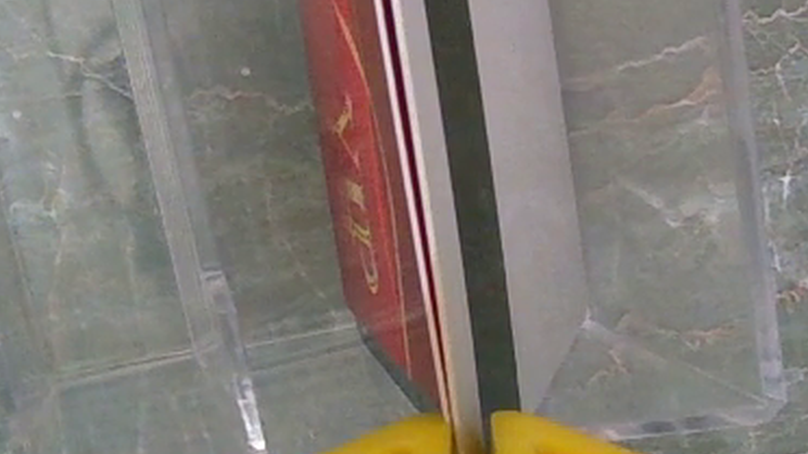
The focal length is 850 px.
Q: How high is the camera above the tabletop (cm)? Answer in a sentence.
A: It's 15.8 centimeters up.
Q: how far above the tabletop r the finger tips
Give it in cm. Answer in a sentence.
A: The tips are 7.1 centimeters up.
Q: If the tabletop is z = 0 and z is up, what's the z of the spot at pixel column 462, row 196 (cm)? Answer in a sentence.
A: Its height is 6.7 centimeters.
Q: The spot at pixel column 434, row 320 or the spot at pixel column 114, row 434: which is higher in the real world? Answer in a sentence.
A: The spot at pixel column 434, row 320 is higher.
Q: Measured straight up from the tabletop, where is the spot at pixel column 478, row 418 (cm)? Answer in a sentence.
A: Its height is 7.3 centimeters.
